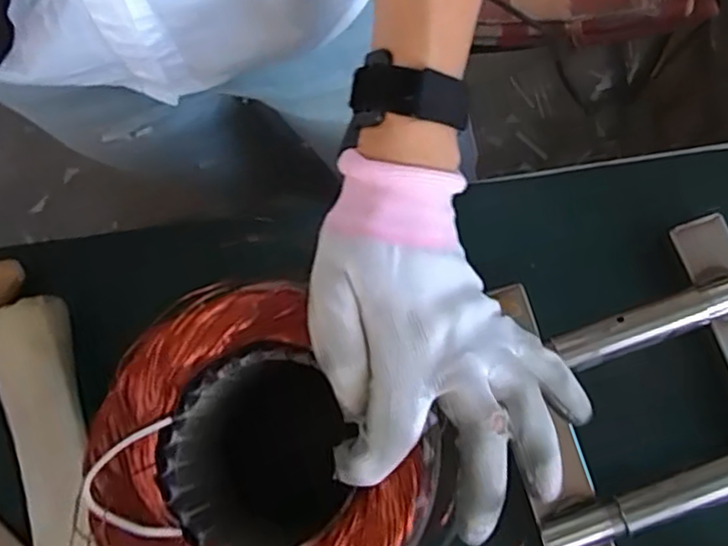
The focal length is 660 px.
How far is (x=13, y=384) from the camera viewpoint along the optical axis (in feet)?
1.449

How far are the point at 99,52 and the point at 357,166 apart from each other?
0.518ft

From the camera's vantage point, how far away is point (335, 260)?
0.955 feet

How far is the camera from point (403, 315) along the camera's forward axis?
10.97 inches

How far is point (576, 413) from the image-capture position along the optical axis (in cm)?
30.7

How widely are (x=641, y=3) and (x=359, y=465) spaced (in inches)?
24.26

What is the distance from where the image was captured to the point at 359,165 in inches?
11.95

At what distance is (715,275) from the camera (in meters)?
0.389

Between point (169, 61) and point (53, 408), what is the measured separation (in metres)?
0.217

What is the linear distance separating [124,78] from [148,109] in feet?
0.463

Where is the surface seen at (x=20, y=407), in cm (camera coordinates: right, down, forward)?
(-19.4, 7.3, 43.7)

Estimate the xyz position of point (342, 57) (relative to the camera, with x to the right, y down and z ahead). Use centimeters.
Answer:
(-1.3, -15.3, 45.2)

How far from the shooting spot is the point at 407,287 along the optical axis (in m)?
0.284

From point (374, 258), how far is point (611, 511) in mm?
204

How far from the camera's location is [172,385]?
30.8cm

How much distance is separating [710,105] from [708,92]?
0.060ft

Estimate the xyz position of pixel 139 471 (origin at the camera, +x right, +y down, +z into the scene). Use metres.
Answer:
(-0.088, 0.078, 0.304)

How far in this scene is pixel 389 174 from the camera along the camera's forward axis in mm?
296
